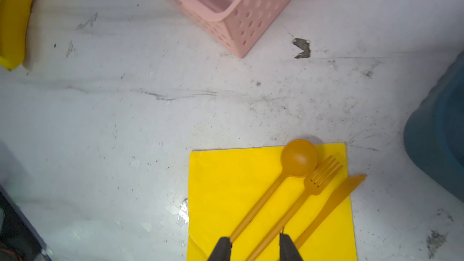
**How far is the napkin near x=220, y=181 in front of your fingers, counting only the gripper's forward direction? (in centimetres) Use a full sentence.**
Measured along the approach axis, the fingertips are short of the napkin near x=220, y=181 by 12.6 cm.

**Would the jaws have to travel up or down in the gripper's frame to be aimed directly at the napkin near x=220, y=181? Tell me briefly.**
Shift down.

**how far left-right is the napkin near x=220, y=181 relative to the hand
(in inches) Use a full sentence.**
The left/right gap between the gripper fingers and the napkin near x=220, y=181 measures 1.5 in left.

